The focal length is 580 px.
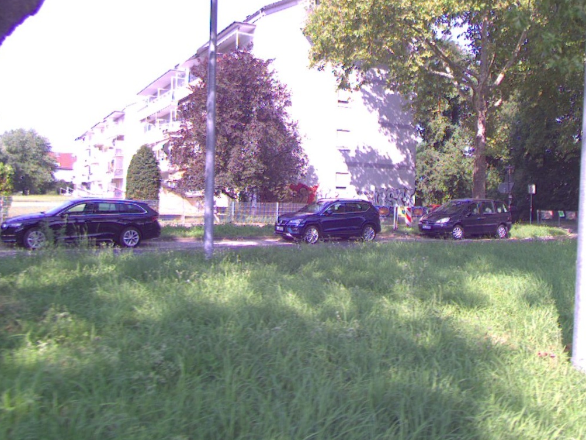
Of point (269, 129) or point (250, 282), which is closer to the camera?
point (250, 282)

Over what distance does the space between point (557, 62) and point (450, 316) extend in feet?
12.0

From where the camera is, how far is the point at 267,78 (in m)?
29.5

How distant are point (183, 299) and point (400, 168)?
36041 mm

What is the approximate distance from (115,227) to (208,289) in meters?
12.0

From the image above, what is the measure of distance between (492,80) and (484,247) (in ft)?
63.6

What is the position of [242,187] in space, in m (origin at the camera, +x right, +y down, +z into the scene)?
(-2.62, -1.65, 30.19)

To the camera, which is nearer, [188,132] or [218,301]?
[218,301]

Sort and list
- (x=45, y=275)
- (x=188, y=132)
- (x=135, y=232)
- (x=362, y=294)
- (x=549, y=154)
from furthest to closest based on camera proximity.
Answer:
(x=549, y=154) > (x=188, y=132) > (x=135, y=232) > (x=45, y=275) > (x=362, y=294)

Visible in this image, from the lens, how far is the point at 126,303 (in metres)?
5.71

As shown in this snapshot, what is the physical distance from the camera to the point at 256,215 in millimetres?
29656

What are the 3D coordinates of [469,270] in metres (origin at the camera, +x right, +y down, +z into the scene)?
(2.80, 0.77, 9.11)

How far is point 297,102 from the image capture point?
1443 inches

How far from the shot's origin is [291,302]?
564 cm

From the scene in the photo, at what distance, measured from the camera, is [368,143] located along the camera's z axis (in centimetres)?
3929

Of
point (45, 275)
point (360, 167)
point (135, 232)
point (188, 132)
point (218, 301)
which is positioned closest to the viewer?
point (218, 301)

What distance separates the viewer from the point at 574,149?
4650 centimetres

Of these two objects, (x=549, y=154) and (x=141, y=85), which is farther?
(x=141, y=85)

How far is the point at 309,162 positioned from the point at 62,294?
104 ft

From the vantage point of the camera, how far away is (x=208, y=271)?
7815mm

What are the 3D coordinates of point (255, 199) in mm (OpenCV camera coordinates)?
(-2356, -1245, 35860)

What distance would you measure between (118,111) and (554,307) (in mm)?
77549

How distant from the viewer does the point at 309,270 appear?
8496 mm
